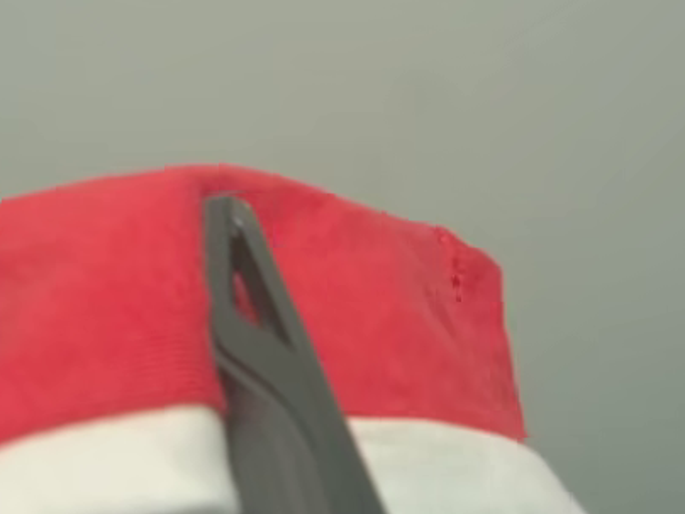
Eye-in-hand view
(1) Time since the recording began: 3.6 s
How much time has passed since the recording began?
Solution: 3.6 seconds
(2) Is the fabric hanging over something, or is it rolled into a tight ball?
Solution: The fabric is spread out with a broad surface showing, not rolled into a ball.
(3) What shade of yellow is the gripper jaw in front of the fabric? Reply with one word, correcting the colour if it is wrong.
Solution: Grey
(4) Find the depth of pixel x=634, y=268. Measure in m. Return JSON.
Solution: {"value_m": 0.610}
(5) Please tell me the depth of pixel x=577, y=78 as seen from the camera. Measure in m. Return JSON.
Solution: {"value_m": 0.555}
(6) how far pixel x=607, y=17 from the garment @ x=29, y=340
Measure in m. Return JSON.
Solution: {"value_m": 0.522}
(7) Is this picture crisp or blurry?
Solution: The picture is rather blurry, with soft detail.
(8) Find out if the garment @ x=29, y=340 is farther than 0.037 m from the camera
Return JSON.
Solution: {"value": true}
